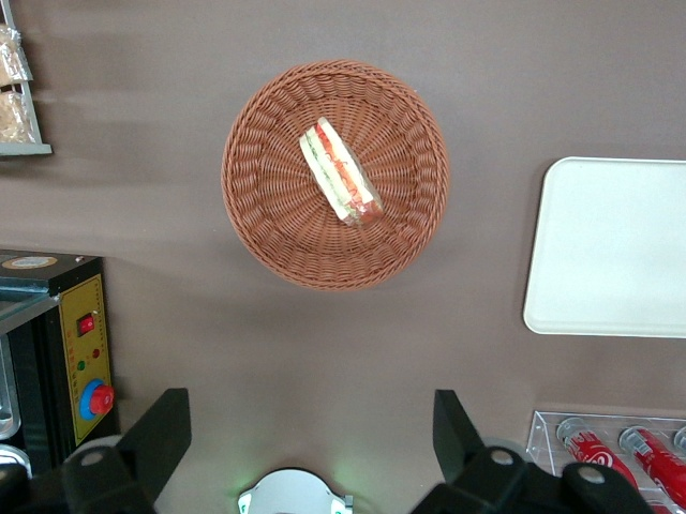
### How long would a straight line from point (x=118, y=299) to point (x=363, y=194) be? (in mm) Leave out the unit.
432

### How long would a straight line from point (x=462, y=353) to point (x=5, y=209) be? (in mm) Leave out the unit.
720

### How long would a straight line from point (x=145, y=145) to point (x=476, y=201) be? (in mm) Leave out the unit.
474

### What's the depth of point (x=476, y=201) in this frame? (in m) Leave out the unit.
0.594

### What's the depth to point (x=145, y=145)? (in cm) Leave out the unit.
57.9

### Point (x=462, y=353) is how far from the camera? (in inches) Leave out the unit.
25.9

